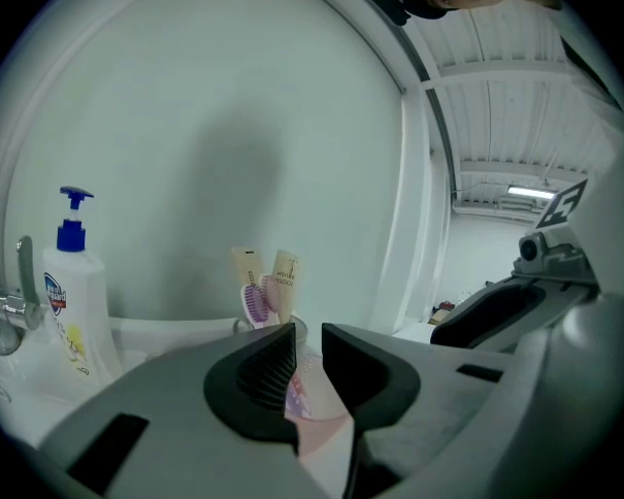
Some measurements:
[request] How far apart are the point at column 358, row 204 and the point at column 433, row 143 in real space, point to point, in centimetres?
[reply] 194.2 centimetres
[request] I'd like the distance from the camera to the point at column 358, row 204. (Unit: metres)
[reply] 0.641 metres
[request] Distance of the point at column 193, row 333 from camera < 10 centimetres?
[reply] no
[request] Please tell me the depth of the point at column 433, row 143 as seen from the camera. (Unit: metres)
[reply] 1.446 metres
